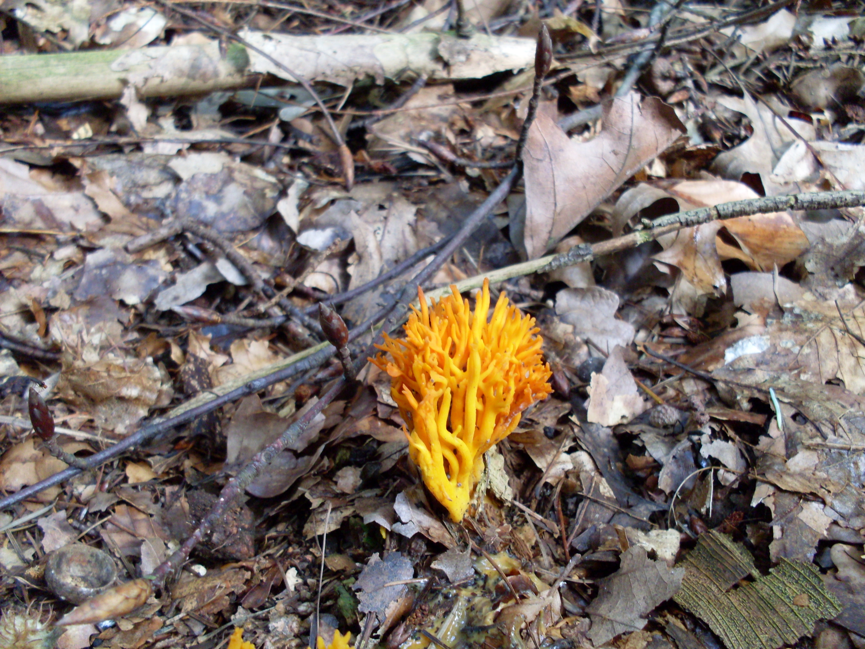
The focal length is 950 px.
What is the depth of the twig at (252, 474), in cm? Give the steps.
Endpoints: (343, 376), (151, 586)
True size ≈ 7.2 cm
Apparent size = √((343 − 151)² + (586 − 376)²) = 285 px
Distance = focal length × true size ÷ apparent size = 950 × 7.2 ÷ 285 = 24.0 cm
